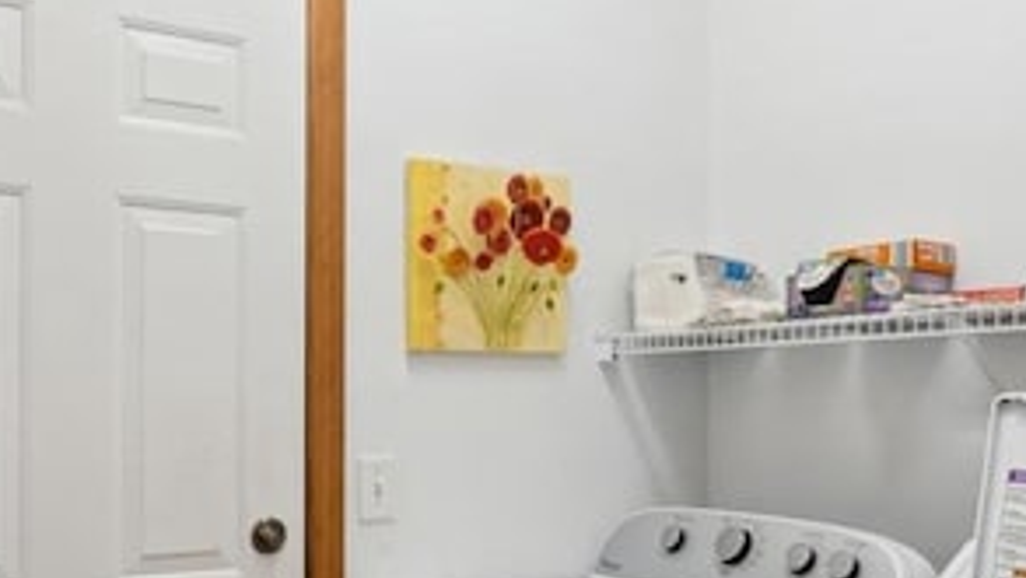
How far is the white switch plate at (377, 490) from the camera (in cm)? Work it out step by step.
Edges: (375, 453), (375, 525)
Physical size ≈ 13.6 cm
Apparent size = 525 - 453 = 72 px
Focal length ≈ 1100 px
Distance from the camera = focal length × physical size / apparent size = 1100 × 13.6 / 72 = 207.8 cm
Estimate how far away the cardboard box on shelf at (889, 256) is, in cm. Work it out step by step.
Edges: (824, 256), (958, 256)
Physical size ≈ 23.4 cm
Apparent size = 958 - 824 = 134 px
Distance from the camera = focal length × physical size / apparent size = 1100 × 23.4 / 134 = 192.1 cm
